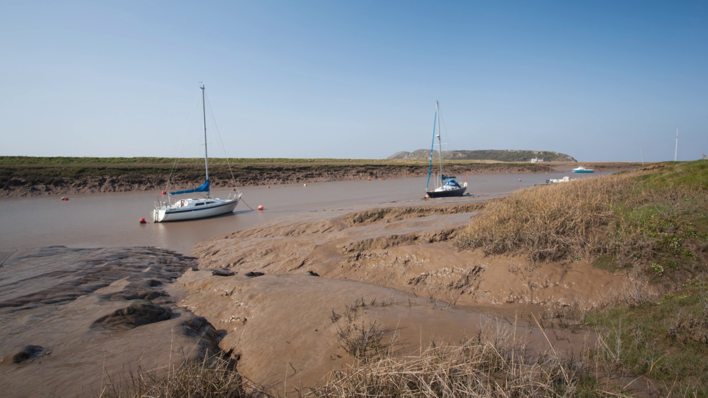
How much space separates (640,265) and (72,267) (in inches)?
482

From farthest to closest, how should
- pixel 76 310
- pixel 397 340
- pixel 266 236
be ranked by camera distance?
pixel 266 236
pixel 76 310
pixel 397 340

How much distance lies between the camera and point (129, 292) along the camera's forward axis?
23.7 feet

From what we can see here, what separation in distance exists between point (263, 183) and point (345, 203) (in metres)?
18.8

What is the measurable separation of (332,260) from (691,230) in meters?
6.96

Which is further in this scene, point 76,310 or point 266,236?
point 266,236

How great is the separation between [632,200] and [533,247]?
3.42 m

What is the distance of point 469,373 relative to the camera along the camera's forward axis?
2.70 meters

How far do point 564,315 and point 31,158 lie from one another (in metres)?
56.9

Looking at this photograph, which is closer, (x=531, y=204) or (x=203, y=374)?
(x=203, y=374)

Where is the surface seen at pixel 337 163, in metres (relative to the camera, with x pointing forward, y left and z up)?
(65.94, 3.01, 6.36)

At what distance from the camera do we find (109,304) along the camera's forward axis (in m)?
6.18

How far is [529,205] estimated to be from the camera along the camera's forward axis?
8.63 meters

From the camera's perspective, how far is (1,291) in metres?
7.49

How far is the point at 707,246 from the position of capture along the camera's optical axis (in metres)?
6.18

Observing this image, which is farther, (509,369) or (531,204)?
(531,204)

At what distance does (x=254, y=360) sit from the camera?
13.9 feet

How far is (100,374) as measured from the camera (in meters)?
3.87

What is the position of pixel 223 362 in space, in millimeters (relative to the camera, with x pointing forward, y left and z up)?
(3238, 1146, -1437)

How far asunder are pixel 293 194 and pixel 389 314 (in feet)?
84.7

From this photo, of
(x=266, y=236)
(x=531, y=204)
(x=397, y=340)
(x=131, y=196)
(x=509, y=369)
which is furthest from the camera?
(x=131, y=196)

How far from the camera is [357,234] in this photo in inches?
402

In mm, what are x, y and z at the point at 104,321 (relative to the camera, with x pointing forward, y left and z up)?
(5414, 3657, -1794)
